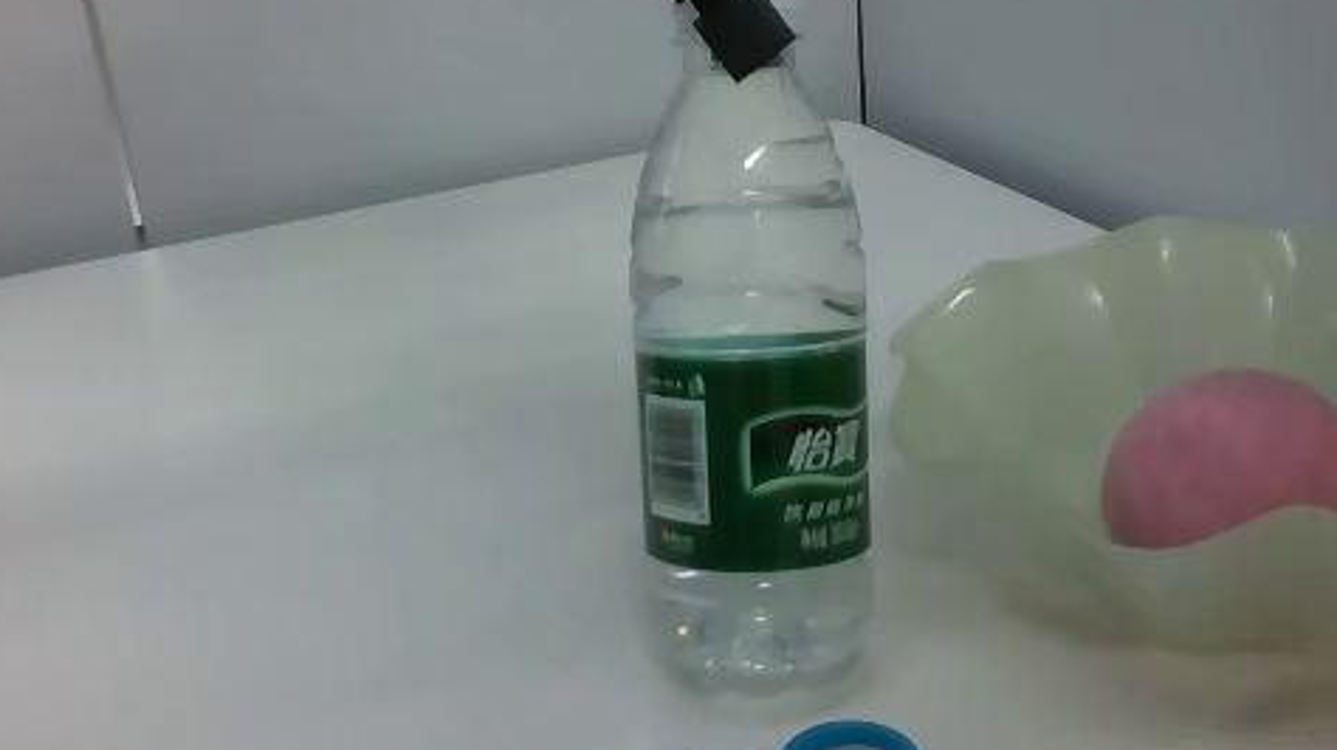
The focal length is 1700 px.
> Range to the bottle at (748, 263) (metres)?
Roughly 0.420 m.
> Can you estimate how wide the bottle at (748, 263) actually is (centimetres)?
Roughly 5.7 cm.
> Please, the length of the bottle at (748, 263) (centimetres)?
Roughly 15.8 cm.
